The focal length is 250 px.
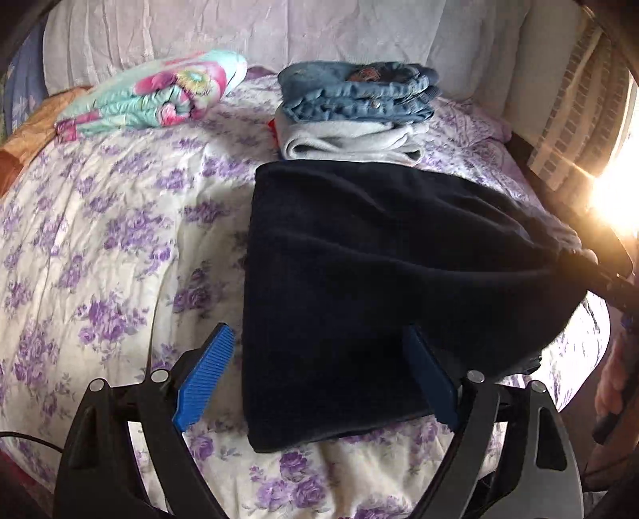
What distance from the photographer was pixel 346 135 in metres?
0.30

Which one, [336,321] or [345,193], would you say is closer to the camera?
[336,321]

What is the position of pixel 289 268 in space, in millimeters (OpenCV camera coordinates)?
(-17, 4, 151)

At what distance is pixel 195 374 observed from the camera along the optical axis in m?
0.07

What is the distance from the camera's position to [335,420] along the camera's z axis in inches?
3.88

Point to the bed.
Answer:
[100, 240]

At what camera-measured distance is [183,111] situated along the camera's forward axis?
35.7 centimetres

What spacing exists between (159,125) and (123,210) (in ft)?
0.88

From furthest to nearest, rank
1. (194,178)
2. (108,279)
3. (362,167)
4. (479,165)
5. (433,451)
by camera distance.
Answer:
(479,165) > (194,178) > (362,167) > (108,279) > (433,451)

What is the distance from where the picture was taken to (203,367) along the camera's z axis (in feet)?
0.26

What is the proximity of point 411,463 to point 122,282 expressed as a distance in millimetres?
256

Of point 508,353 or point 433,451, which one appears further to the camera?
point 433,451

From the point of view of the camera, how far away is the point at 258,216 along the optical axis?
186 millimetres

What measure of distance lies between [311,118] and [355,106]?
0.06m

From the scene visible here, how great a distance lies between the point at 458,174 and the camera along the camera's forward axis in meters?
0.47

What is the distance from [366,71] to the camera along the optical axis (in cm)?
30.2

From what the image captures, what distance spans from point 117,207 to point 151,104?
0.29 m

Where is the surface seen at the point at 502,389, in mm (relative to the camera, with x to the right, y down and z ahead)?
(66, 46, 60)
